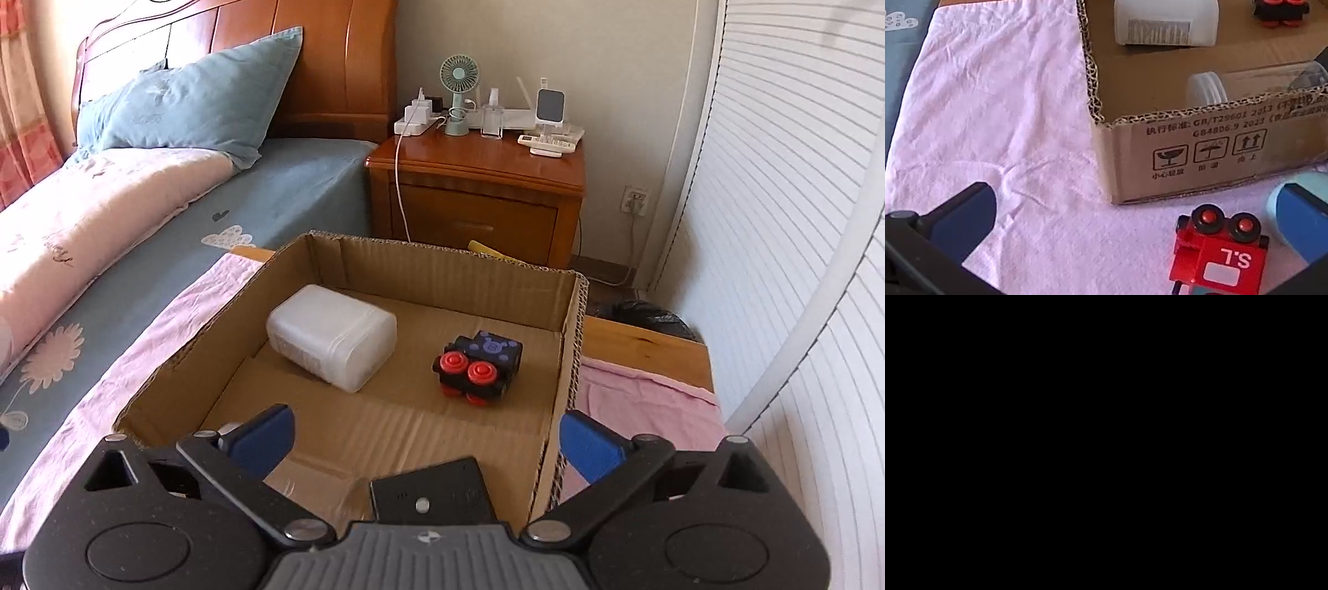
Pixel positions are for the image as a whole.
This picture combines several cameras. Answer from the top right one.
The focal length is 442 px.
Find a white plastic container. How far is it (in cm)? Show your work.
Position in the image: (1167, 12)
Edge pixels: (1113, 12), (1219, 12)
Size in the image = 1219 - 1113 = 106 px
Actual size ~ 8.3 cm
Distance = focal length * actual size / size in the image = 442 * 8.3 / 106 = 34.6 cm
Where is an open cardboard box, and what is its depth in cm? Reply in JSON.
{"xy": [1260, 153], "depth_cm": 26.1}
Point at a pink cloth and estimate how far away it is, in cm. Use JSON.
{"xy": [1000, 100], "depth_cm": 34.2}
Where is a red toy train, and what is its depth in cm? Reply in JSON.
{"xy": [1222, 262], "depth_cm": 21.3}
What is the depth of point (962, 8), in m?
0.443
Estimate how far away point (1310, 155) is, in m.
0.274
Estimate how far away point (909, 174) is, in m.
0.283
